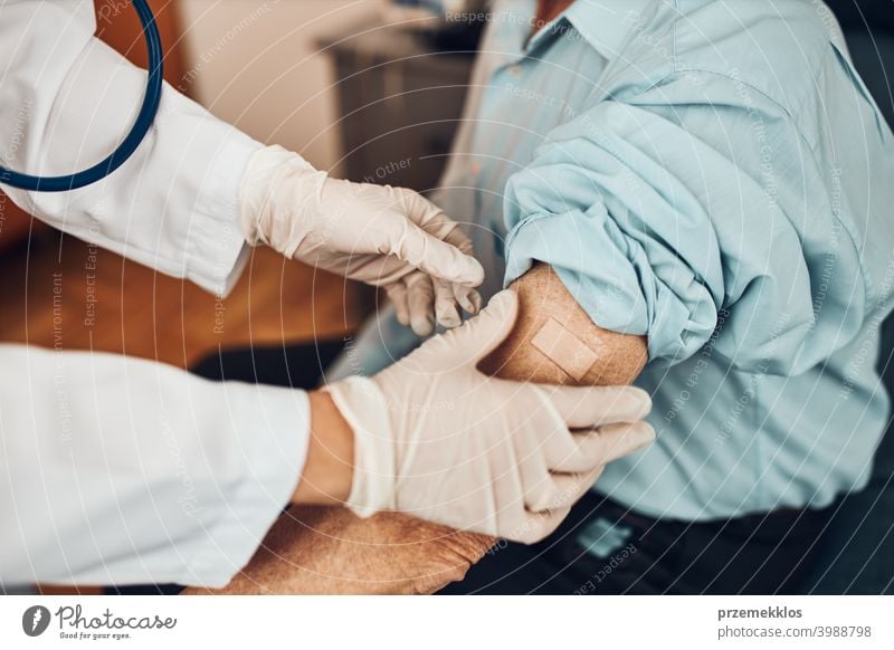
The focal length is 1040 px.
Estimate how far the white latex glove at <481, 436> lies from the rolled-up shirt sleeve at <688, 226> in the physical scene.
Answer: approximately 18.0 centimeters
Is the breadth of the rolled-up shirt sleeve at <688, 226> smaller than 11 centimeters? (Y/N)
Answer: N
